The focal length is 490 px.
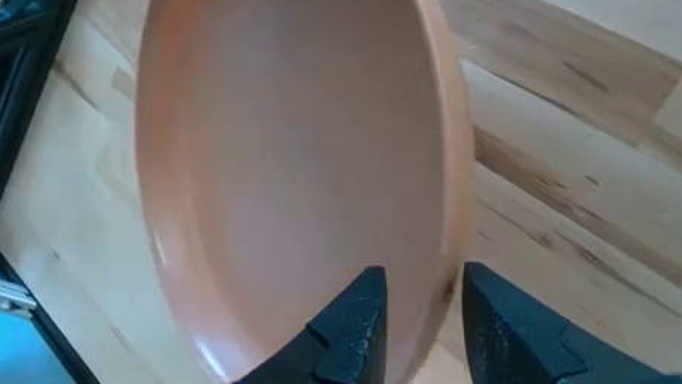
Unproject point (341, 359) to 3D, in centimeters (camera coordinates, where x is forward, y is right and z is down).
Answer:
(6.4, 0.0, 2.2)

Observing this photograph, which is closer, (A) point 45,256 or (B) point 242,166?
(B) point 242,166

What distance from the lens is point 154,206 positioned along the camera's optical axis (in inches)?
8.62

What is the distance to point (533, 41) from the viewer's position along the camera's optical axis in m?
0.249

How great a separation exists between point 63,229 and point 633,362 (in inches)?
19.08

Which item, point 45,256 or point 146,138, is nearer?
point 146,138

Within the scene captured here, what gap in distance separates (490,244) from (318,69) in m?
0.143

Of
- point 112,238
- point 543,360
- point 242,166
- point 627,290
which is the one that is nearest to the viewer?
point 543,360

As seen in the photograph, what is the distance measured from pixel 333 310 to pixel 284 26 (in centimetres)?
12.2

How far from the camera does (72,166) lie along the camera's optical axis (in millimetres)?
448

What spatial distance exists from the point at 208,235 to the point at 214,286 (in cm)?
2.2

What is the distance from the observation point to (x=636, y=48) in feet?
0.733

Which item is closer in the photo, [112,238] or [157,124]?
[157,124]

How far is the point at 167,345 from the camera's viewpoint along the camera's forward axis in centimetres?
37.5

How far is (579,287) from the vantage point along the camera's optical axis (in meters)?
0.231

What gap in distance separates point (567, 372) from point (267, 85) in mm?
152

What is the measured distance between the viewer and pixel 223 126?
20.3 cm

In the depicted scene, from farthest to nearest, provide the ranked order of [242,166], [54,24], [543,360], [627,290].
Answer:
[54,24]
[627,290]
[242,166]
[543,360]

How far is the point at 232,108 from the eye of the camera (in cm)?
19.9

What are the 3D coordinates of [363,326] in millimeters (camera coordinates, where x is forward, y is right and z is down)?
(73, 4, 20)

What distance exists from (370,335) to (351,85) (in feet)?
0.332

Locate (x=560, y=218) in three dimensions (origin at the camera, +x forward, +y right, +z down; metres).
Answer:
(0.237, 0.111, 0.014)

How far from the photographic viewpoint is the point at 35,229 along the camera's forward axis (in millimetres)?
474
